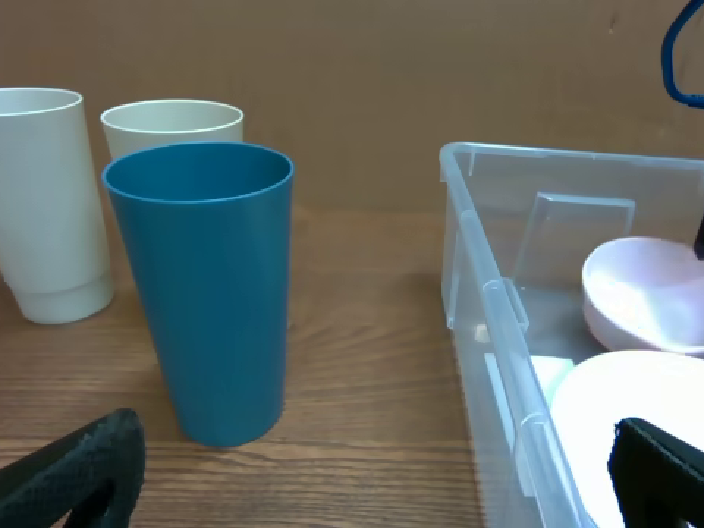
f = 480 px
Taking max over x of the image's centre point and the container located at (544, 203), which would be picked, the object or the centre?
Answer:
The object
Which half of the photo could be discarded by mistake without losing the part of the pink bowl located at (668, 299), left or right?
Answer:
Left
